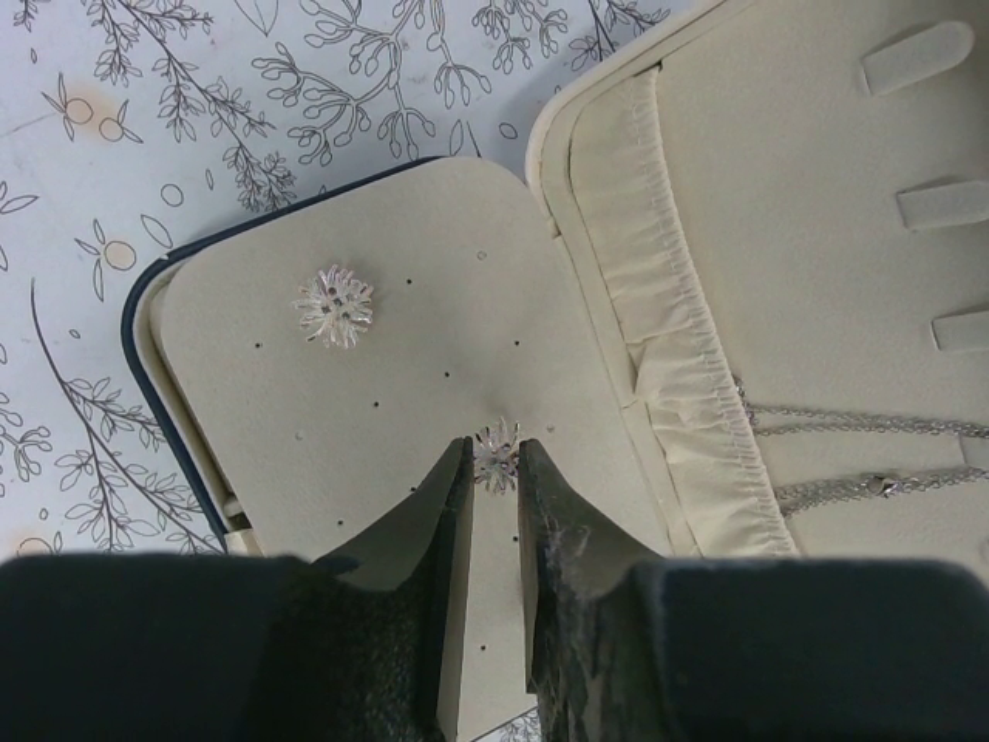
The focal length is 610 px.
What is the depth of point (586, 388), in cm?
17.0
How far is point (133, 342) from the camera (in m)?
0.15
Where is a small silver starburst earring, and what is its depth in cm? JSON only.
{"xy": [334, 305], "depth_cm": 15.0}
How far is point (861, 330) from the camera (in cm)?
13.1
